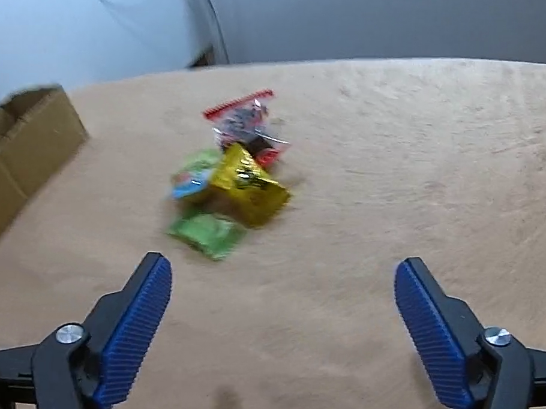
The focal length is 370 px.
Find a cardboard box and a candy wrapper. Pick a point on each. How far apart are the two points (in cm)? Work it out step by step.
Cardboard box: at (12, 152), depth ≈ 26.6 cm
Candy wrapper: at (239, 179), depth ≈ 21.0 cm
Gap across the image ≈ 21.5 cm
Depth gap = 26.6 − 21.0 = 5.6 cm
Total distance = √(gap across the image² + depth gap²) = √(21.5² + 5.6²) = 22.2 cm
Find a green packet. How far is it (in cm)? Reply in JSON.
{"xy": [212, 233], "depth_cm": 20.7}
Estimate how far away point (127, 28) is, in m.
0.611
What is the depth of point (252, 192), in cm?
20.7
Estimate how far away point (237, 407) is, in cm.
12.9
